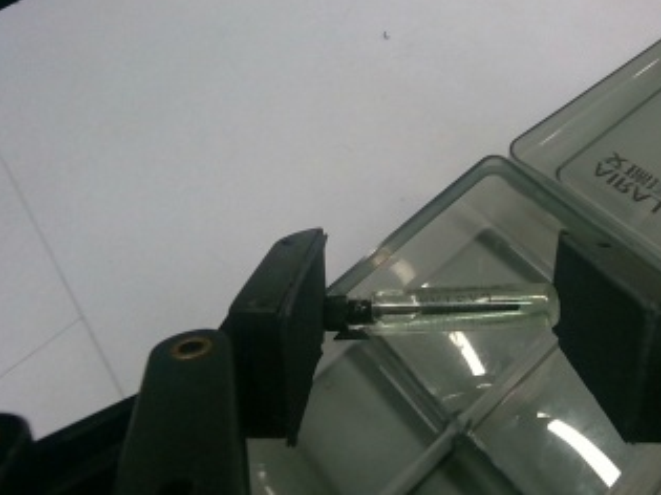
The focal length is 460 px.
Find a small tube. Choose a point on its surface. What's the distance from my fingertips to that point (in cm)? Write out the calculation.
Where the fingertips would meet: at (434, 269), depth ≈ 11.2 cm
Small tube: at (502, 307), depth ≈ 8.4 cm
Forward = object depth − fingertip depth = 8.4 − 11.2 = -2.8 cm
Right of the fingertips ≈ 1.0 cm
Down from the fingertips ≈ 0.5 cm
Total distance = √(forward² + right² + down²) = √((-2.8)² + 1.0² + 0.5²) = 3.0 cm
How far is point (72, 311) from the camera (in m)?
0.18
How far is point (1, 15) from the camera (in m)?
0.29
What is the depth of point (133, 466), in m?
0.05
